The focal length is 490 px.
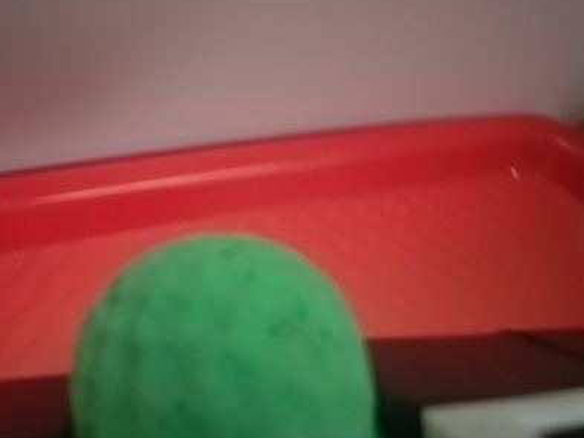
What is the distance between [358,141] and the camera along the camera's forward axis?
18.8cm

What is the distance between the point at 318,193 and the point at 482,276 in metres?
0.071

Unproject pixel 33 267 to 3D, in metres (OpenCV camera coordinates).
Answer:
(-0.085, 0.016, 0.153)

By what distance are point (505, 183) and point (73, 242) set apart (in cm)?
17.3

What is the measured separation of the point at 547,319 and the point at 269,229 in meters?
0.113

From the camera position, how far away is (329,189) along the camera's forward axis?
18.8 centimetres

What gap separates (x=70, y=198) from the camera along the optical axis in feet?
0.507

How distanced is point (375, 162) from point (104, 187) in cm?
9.9

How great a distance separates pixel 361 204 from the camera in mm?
194

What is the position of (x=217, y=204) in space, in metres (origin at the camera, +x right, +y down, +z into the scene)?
(-0.026, -0.005, 0.176)

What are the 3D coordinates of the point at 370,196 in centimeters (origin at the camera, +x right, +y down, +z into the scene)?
(3.1, -0.9, 19.6)

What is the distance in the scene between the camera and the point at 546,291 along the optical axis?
7.94 inches

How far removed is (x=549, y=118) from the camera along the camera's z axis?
211 millimetres

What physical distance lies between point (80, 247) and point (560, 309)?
0.184 metres

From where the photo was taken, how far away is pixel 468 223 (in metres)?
0.203

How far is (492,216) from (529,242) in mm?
19

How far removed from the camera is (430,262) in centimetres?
19.2

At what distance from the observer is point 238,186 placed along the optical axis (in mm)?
174
